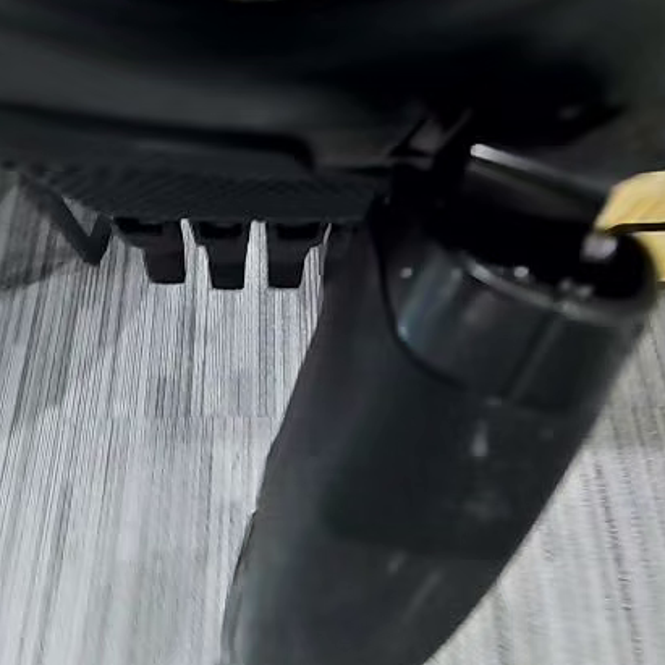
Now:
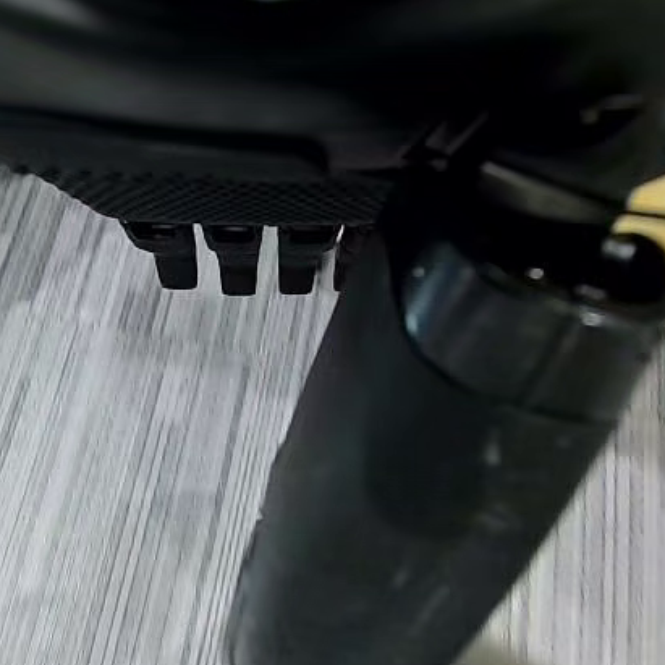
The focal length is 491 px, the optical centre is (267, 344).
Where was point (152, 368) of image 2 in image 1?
[199, 449]
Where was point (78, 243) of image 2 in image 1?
[98, 339]
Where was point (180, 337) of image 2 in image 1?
[221, 414]
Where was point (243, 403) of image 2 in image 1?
hidden
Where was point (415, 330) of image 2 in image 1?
on the gripper
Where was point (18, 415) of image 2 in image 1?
[66, 525]
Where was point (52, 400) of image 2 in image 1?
[100, 503]
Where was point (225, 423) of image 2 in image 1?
hidden
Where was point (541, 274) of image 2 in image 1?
on the gripper
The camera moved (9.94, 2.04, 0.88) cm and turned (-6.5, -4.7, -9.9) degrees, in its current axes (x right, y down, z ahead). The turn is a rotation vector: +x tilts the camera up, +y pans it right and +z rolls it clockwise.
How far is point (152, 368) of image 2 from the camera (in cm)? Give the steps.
Same point in image 1: (199, 449)
Lens distortion: small
Corrected for the turn = (199, 449) rotated by (6.5, 4.7, 9.9) degrees = (228, 382)
Parallax in x = 228 - 152 = 76 px
Pixels from centre = 228 - 267 = -39 px
Depth = (focal length * move right - pixels from centre * move ahead) / parallax = (491 * 9.94 - (-39) * 0.88) / 76 = (4880.54 - (-34.32)) / 76 = 4914.86 / 76 = 64.7 cm
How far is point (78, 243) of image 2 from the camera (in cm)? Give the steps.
Same point in image 1: (98, 339)
Lens distortion: small
Corrected for the turn = (98, 339) rotated by (6.5, 4.7, 9.9) degrees = (148, 259)
Parallax in x = 148 - 78 = 70 px
Pixels from centre = 148 - 267 = -119 px
Depth = (focal length * move right - pixels from centre * move ahead) / parallax = (491 * 9.94 - (-119) * 0.88) / 70 = (4880.54 - (-104.72)) / 70 = 4985.26 / 70 = 71.2 cm
